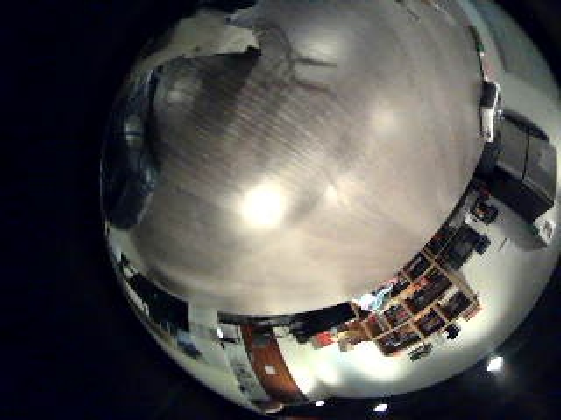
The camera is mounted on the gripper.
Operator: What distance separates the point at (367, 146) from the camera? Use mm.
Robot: 110 mm.
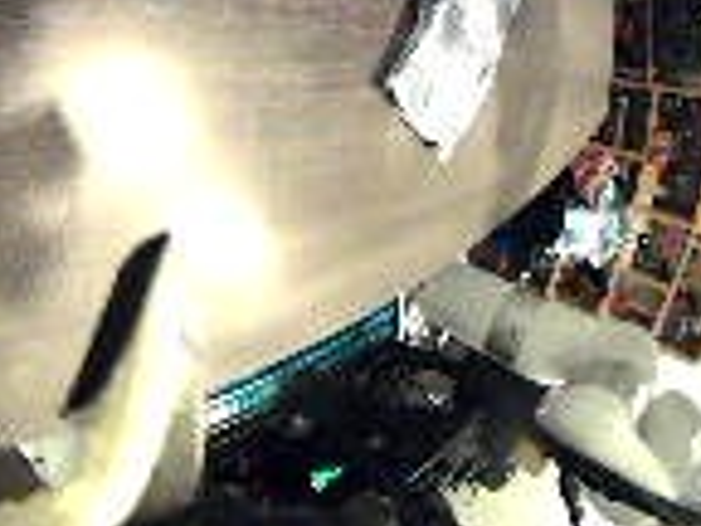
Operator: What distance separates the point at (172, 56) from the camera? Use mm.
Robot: 130 mm.
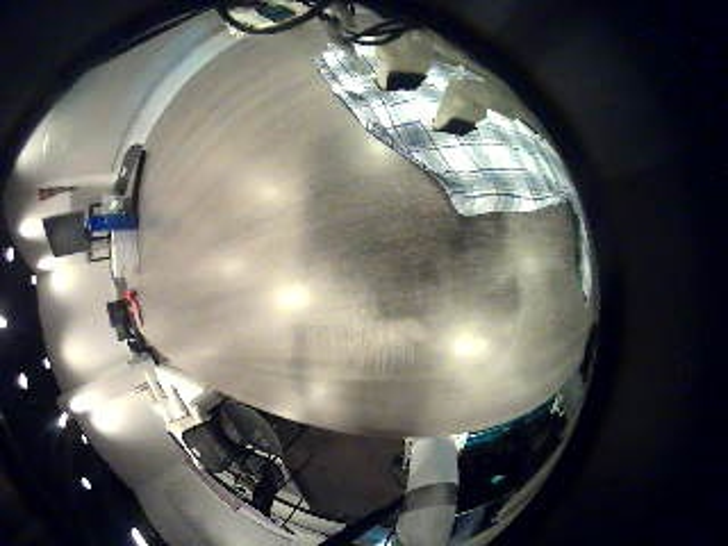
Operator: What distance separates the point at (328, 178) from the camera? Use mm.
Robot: 151 mm.
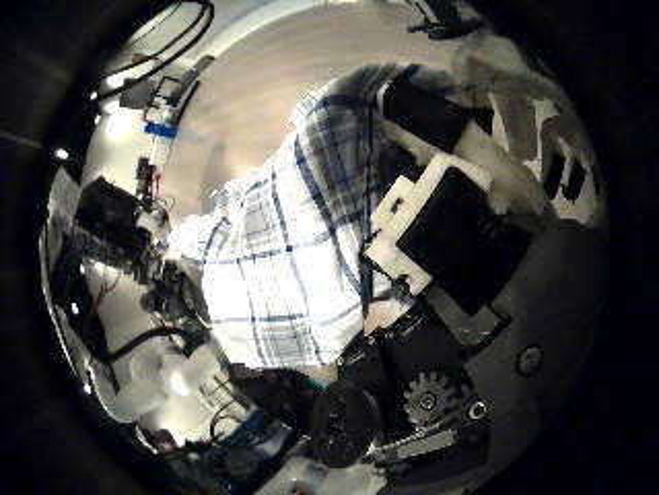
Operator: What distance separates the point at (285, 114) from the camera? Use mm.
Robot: 233 mm.
